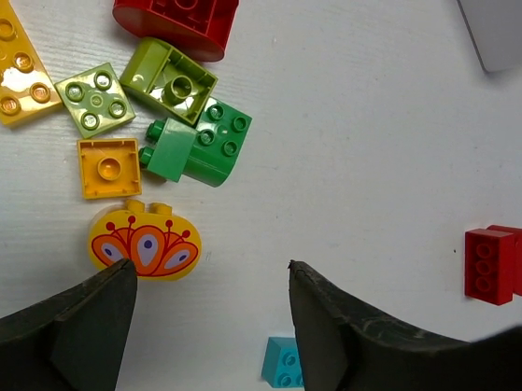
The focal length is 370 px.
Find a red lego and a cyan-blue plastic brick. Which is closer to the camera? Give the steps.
Red lego: pixel (195, 25), depth: about 19.2 cm
Cyan-blue plastic brick: pixel (282, 370), depth: about 26.6 cm
Comparison: 19.2 < 26.6
Closer: red lego
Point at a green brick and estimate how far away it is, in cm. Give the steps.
Location: (93, 97)
Opposite edges: (81, 73), (109, 129)
Apparent size = sqrt((109 - 81)^2 + (129 - 73)^2) = 63 px
Actual size: about 3.2 cm
Distance from the camera = focal length * actual size / apparent size = 370 * 3.2 / 63 = 18.8 cm
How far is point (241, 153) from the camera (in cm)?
25.1
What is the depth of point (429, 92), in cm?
30.1
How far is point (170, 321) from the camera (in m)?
0.25
